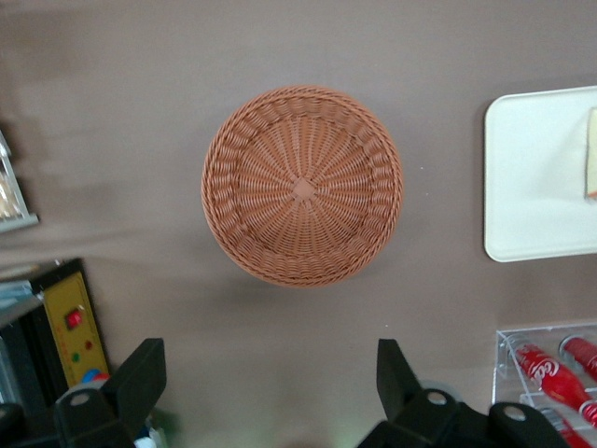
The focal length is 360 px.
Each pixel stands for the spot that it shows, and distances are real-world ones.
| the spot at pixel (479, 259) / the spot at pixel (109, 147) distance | 25 in |
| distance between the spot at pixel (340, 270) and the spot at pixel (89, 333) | 17 in |
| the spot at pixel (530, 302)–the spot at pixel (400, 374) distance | 25 in |
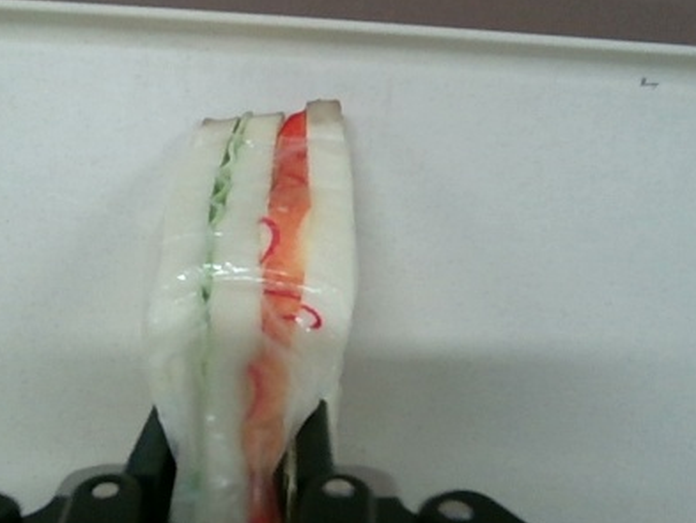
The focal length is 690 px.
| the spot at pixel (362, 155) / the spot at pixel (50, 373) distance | 5 in |
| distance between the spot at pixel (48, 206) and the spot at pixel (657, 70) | 8 in |
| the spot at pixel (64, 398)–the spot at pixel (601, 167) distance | 8 in |
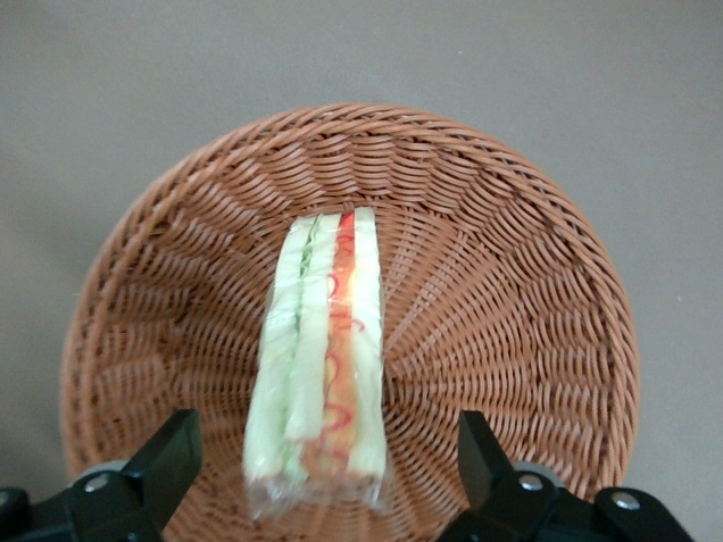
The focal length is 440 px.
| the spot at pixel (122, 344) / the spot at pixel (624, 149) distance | 13 in |
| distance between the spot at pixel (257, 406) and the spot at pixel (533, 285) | 7 in |
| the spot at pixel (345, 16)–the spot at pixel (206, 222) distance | 6 in |
